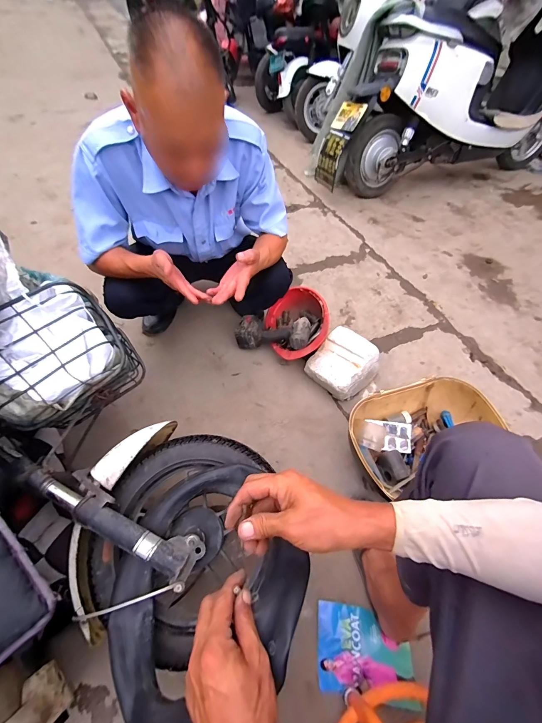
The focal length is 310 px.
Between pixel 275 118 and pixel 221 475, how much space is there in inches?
106.50

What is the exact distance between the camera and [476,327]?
119.1 cm

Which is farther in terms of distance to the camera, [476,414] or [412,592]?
[476,414]

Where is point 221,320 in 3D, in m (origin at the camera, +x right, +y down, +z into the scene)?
(-0.179, -0.149, 1.120)

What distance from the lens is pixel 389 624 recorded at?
0.593 meters

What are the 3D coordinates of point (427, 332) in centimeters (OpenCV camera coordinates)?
(60.9, -11.2, 119.3)

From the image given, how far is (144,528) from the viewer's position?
506 millimetres

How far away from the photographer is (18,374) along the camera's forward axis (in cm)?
51.6

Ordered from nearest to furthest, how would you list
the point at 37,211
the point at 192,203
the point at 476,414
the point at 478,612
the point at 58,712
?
the point at 478,612 → the point at 58,712 → the point at 192,203 → the point at 476,414 → the point at 37,211

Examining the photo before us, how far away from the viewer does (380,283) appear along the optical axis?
4.433ft

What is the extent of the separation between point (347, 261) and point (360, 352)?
0.658 meters

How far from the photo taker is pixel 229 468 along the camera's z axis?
55.0cm

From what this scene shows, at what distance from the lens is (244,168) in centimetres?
71.2

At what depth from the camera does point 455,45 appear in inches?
49.95

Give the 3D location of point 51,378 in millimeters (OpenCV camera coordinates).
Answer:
(-379, 29, 532)

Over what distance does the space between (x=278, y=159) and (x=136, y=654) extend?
2.345 m

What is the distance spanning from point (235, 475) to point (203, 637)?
25.3cm

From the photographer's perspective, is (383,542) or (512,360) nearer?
(383,542)

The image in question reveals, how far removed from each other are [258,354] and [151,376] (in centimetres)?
35.1

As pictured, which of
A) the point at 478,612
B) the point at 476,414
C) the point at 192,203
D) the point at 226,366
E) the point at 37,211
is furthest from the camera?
the point at 37,211

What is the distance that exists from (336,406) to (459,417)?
341 mm

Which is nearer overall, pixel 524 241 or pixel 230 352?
pixel 230 352

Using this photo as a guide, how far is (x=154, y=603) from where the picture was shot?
0.494 m
